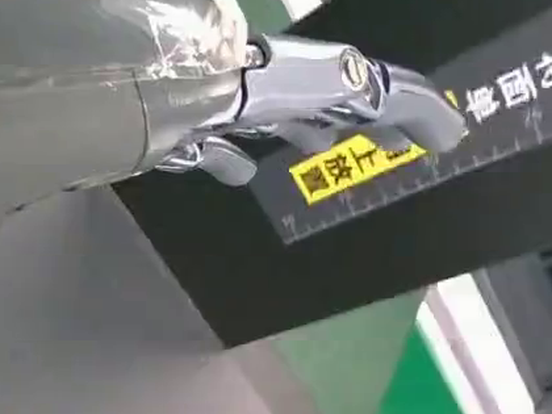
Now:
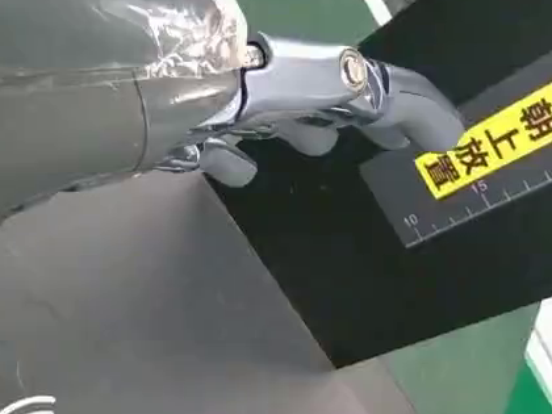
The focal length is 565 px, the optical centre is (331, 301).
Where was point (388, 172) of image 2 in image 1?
[268, 180]
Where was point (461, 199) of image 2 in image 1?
[331, 204]
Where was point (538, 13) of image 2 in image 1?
[390, 53]
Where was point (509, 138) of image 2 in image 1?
[369, 156]
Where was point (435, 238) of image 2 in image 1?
[310, 236]
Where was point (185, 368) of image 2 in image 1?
[77, 353]
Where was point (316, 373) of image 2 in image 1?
[205, 354]
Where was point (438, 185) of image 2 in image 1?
[311, 192]
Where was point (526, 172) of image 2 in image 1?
[384, 185]
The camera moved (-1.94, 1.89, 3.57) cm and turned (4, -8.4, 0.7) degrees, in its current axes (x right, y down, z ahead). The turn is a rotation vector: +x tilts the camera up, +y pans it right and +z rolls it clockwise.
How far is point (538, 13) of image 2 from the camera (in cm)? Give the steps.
In image 1: (390, 53)
Lens distortion: small
Without the rotation = (390, 53) rotated by (-4, 8.4, -0.7) degrees = (470, 92)
Parallax in y = 92 − 13 = 79 px
Pixels from centre = 92 − 301 = -209 px
Depth = (focal length × move down − pixels from centre × move ahead) ÷ parallax = (565 × 1.89 − (-209) × 3.57) ÷ 79 = (1067.85 − (-746.13)) ÷ 79 = 1813.98 ÷ 79 = 23.0 cm
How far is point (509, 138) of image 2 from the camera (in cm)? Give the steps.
In image 1: (369, 156)
Lens distortion: small
Without the rotation = (369, 156) rotated by (-4, 8.4, -0.7) degrees = (451, 194)
Parallax in x = 451 − 509 = -58 px
Pixels from centre = 451 − 331 = 120 px
Depth = (focal length × move right − pixels from centre × move ahead) ÷ parallax = (565 × (-1.94) − 120 × 3.57) ÷ (-58) = (-1096.1 − 428.4) ÷ (-58) = -1524.5 ÷ (-58) = 26.3 cm
